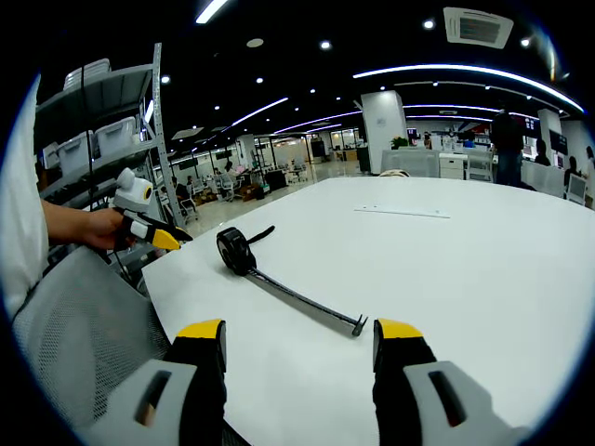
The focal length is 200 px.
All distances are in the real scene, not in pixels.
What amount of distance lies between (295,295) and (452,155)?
349.4 cm

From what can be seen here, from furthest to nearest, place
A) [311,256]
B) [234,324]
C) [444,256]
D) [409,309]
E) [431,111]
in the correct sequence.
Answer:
[431,111] > [311,256] > [444,256] > [234,324] > [409,309]

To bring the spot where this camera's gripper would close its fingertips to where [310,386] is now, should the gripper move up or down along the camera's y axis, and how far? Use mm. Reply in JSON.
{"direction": "down", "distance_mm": 91}

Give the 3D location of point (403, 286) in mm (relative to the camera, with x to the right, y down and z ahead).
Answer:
(150, 82, 251)

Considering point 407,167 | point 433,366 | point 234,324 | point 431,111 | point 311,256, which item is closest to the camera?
point 433,366

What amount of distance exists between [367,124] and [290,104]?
226.0 centimetres

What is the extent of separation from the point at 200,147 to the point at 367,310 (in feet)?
20.994

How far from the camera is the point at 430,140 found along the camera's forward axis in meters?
3.919

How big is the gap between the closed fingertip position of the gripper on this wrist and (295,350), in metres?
0.102

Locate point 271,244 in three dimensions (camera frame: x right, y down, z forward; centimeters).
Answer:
(-7.0, 3.6, 47.4)

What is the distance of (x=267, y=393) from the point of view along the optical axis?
5.67 inches

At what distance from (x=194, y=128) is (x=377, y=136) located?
5082 millimetres

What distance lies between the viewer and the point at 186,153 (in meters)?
4.992

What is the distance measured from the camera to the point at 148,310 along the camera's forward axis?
28.3cm

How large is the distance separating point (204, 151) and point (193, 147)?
41.3cm

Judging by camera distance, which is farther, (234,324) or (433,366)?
(234,324)

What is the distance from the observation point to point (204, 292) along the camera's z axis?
1.082 feet

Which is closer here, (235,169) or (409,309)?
(409,309)

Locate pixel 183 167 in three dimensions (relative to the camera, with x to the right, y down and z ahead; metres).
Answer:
(-3.512, -1.875, 4.941)

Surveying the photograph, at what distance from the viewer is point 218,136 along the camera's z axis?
5.213 meters

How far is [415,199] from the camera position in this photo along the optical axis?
0.593 m

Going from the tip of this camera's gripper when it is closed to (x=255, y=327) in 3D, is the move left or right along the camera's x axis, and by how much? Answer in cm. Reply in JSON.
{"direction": "left", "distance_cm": 6.5}

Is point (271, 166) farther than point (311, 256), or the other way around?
point (271, 166)

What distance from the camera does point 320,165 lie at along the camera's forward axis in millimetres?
5363

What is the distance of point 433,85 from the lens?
333.9 cm

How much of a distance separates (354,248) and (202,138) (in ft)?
20.698

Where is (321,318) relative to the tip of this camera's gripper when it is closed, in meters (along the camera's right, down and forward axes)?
(0.022, 0.052, 0.110)
